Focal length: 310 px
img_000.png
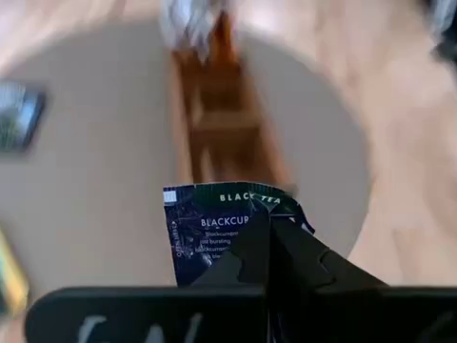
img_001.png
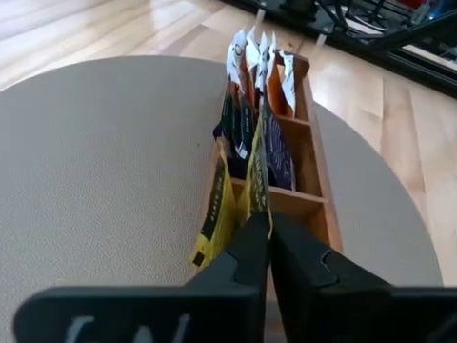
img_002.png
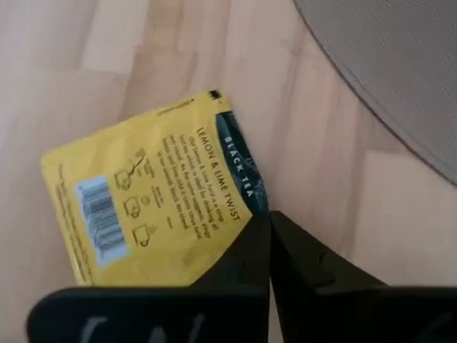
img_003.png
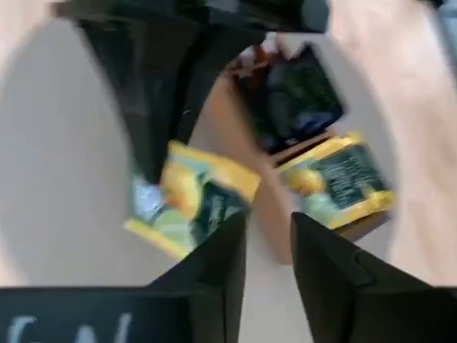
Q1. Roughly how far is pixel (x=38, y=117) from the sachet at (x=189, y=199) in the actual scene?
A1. 0.175m

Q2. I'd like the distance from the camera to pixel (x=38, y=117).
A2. 0.246m

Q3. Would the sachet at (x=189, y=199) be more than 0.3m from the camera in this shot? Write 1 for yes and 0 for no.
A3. 0

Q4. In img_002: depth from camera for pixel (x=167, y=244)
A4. 0.105m

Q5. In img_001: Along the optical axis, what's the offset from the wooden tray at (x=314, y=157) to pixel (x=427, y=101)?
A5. 0.234m

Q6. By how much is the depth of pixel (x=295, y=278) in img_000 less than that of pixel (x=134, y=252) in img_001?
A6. 0.122m

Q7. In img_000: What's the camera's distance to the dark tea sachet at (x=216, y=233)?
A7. 0.113m

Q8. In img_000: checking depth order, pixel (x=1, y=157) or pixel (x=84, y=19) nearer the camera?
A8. pixel (x=1, y=157)

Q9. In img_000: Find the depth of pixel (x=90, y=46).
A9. 0.354m

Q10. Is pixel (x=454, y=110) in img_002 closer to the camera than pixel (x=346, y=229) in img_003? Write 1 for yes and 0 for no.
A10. 1

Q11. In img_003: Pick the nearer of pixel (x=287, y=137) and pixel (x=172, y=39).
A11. pixel (x=172, y=39)

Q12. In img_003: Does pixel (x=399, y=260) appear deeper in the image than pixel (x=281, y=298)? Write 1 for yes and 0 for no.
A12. 1

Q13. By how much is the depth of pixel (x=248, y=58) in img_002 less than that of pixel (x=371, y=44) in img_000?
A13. 0.305m

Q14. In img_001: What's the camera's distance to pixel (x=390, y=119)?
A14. 0.382m

